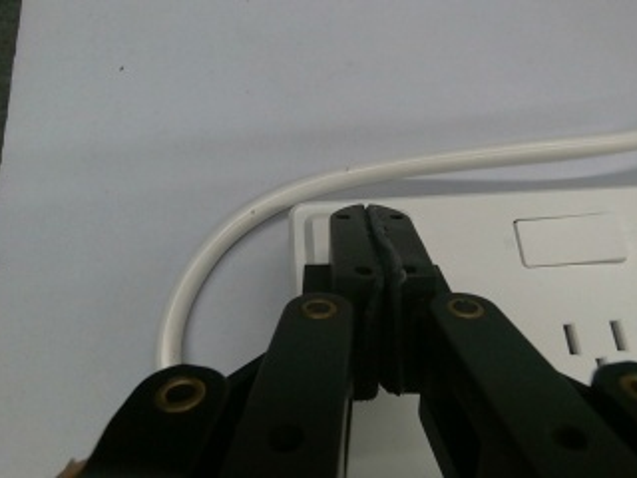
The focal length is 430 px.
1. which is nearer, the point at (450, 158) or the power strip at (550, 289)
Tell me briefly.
The nearer one is the power strip at (550, 289).
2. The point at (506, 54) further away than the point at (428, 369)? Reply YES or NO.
YES.
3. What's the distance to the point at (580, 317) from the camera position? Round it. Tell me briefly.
Approximately 11 centimetres.
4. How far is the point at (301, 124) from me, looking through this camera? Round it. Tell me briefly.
Somewhere near 16 centimetres.
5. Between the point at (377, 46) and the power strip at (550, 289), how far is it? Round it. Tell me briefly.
It's about 11 centimetres.
